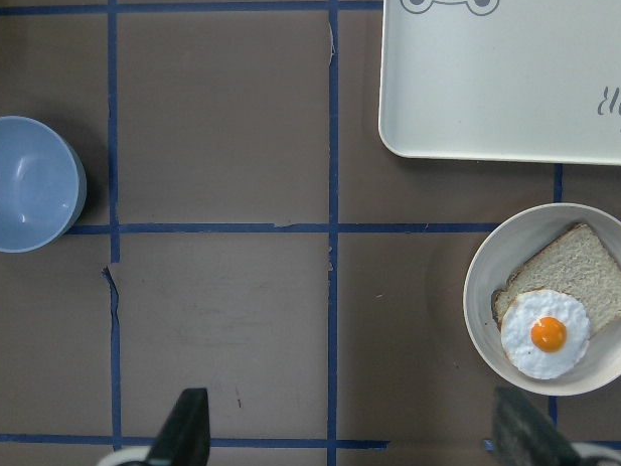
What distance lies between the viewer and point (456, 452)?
51.1cm

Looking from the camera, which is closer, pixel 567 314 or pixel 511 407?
pixel 511 407

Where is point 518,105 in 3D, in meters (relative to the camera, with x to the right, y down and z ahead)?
(0.221, -0.136, 0.495)

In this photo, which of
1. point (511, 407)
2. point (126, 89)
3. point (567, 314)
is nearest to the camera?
point (511, 407)

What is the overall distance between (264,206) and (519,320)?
29.1 centimetres

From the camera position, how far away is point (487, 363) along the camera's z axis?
50.7 cm

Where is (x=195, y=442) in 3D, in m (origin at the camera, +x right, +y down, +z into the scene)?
(-0.032, 0.059, 0.132)

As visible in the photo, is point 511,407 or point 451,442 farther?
point 451,442

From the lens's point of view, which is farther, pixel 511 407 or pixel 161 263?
pixel 161 263

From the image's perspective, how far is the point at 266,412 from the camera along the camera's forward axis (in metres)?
0.515

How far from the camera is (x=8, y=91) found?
51.1cm

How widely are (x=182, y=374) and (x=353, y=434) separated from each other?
0.199 meters

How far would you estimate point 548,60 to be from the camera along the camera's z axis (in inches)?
19.39

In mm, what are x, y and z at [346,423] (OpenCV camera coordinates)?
(40, 209, 513)

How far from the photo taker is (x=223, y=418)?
1.693 feet

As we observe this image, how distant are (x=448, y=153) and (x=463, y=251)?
10.6 centimetres

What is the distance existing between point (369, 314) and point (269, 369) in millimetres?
126

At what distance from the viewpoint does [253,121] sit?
505 mm

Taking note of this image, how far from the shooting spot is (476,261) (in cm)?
48.6

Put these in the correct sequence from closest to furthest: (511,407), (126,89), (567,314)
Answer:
1. (511,407)
2. (567,314)
3. (126,89)

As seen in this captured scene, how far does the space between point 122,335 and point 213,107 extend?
10.66 inches

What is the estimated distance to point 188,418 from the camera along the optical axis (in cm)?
12.7

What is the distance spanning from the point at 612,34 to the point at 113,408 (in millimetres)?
674
